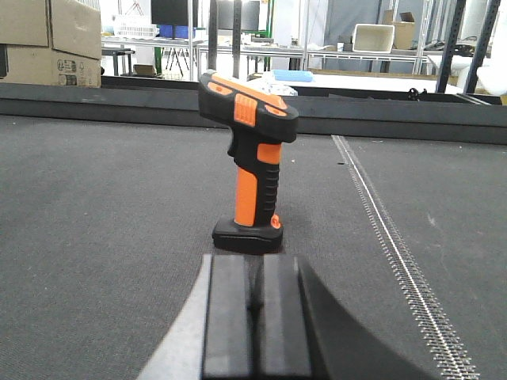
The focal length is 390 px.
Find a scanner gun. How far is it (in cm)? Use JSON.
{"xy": [251, 166], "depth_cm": 40.6}
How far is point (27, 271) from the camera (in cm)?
37.5
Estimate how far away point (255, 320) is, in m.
0.089
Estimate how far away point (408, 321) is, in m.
0.340
